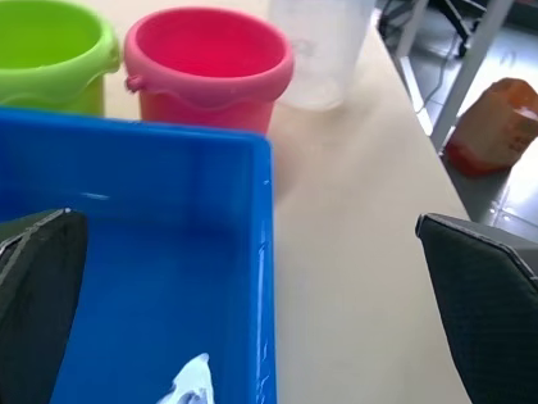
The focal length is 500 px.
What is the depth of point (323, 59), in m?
0.419
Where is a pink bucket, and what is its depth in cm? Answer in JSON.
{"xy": [205, 66], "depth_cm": 38.4}
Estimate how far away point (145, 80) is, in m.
0.300
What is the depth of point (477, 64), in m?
1.288
